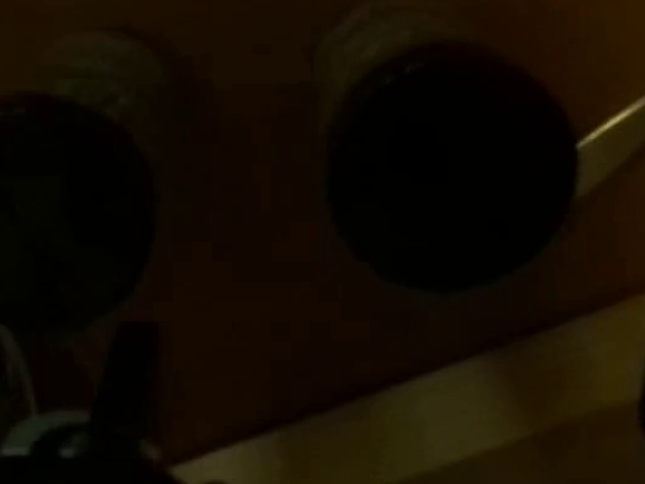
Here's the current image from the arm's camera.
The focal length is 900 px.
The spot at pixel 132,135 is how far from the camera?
Looks like 17.1 cm.
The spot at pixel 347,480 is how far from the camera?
Looks like 25.7 cm.
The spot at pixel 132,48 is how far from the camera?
Looks like 23.1 cm.
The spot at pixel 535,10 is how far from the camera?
Looks like 24.5 cm.
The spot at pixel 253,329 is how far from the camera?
Looks like 27.8 cm.
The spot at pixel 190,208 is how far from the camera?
Looks like 26.1 cm.
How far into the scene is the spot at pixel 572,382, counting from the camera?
About 25.7 cm from the camera.
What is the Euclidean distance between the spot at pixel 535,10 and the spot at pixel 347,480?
The distance is about 13.8 cm.
